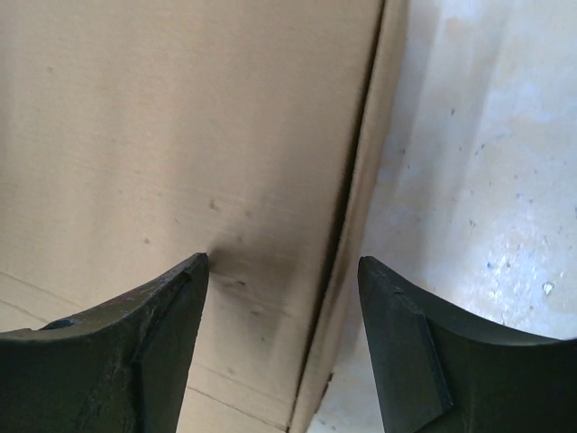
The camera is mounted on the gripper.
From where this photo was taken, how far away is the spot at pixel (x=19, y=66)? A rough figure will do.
0.18 m
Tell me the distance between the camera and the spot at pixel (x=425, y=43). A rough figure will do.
0.17 m
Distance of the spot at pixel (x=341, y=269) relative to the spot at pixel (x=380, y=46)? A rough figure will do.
0.08 m
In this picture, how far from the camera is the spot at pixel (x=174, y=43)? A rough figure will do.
0.15 m
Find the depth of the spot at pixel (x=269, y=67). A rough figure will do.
0.14 m
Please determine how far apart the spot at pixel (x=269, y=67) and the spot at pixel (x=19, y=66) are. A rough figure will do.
0.14 m
